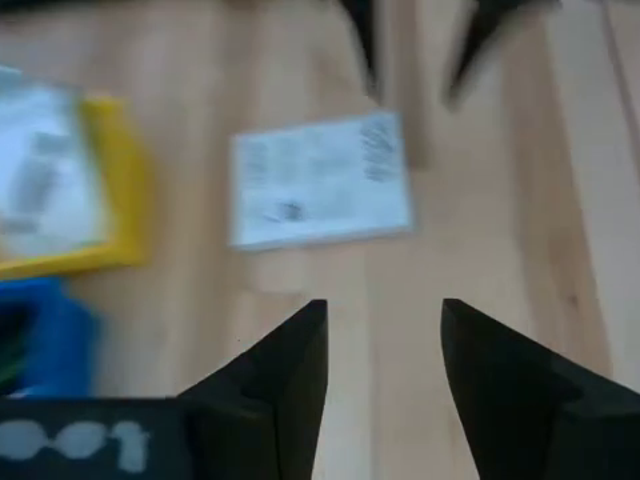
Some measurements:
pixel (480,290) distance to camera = 25.4cm
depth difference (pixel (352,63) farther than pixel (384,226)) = 6.2cm
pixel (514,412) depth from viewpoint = 6.8cm
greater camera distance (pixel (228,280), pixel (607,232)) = pixel (228,280)
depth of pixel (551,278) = 24.7cm
